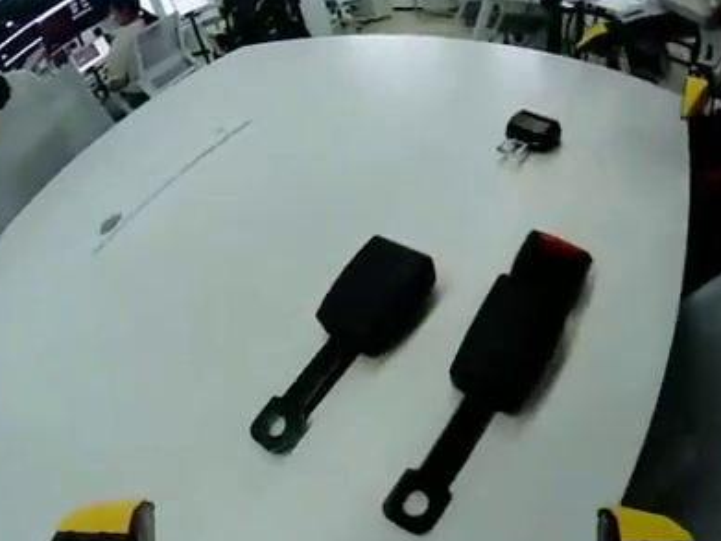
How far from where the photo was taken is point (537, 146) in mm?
373

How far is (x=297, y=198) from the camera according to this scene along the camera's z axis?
0.387m

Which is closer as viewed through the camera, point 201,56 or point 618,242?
point 618,242

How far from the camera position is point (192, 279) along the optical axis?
343mm

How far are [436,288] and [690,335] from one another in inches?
7.81

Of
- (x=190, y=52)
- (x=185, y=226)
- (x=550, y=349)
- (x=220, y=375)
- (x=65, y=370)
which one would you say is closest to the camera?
(x=550, y=349)

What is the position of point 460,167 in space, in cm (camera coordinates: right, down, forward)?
(9.7, -10.4, 37.1)

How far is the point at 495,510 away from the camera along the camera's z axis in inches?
6.76

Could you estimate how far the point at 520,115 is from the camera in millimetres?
380

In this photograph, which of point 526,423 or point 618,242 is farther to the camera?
point 618,242

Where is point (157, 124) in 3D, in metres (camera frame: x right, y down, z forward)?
(-0.423, -0.318, 0.704)

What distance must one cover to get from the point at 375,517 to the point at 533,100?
1.675 feet

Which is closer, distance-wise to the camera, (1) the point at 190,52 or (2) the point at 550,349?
(2) the point at 550,349

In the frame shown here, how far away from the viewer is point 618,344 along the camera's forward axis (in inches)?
8.56

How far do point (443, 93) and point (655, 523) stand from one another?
53.8 centimetres

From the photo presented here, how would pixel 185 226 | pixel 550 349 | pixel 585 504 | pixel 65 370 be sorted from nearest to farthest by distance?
pixel 585 504 < pixel 550 349 < pixel 65 370 < pixel 185 226

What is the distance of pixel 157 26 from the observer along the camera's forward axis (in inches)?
88.41

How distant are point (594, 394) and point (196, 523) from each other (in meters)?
0.266

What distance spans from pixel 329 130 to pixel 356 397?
35.7cm

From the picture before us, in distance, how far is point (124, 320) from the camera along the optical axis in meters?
0.330

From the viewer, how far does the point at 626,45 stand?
0.289 meters

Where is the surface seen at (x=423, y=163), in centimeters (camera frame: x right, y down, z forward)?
(6.3, -11.1, 38.7)

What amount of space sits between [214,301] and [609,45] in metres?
0.464
